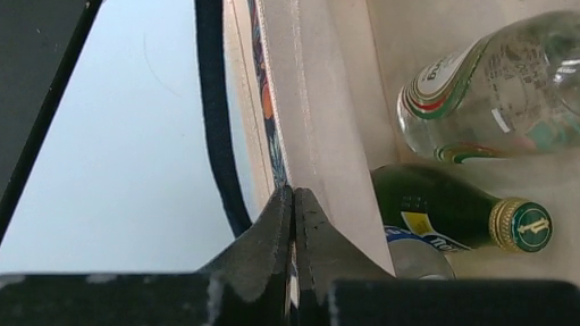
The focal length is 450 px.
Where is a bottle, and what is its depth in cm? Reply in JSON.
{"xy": [535, 88], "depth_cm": 19.7}
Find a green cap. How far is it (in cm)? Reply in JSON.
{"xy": [520, 224], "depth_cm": 21.6}
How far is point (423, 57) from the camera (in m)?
0.337
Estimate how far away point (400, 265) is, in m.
0.217
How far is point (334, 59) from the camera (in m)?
0.158
